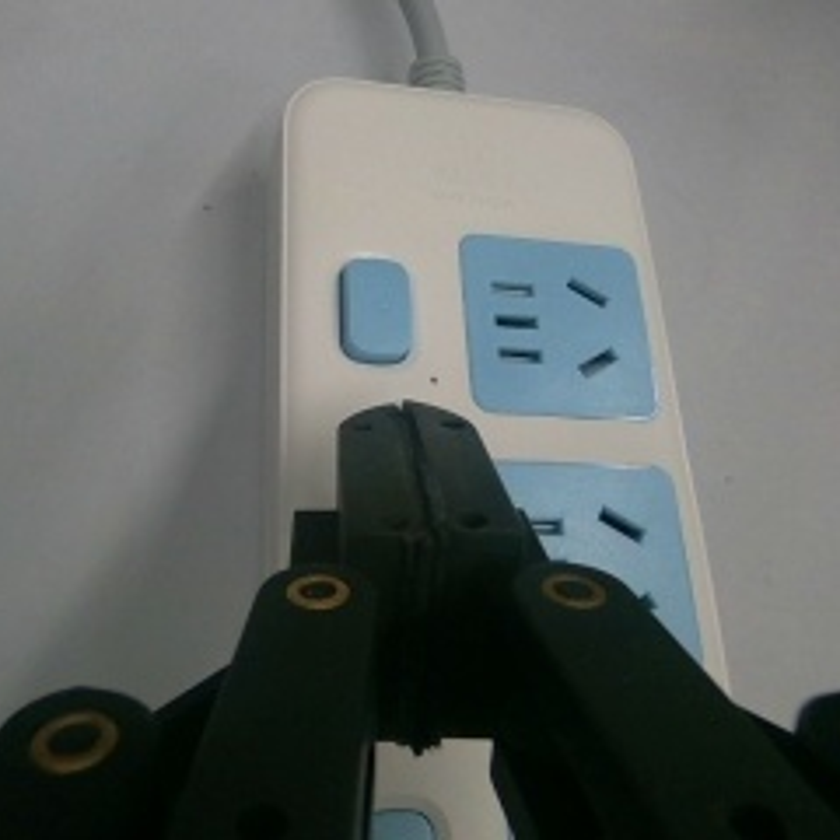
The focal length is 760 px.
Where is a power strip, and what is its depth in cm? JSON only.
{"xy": [467, 288], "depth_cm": 13.1}
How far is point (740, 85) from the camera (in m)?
0.204
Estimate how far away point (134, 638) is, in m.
0.129
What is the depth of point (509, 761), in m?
0.073
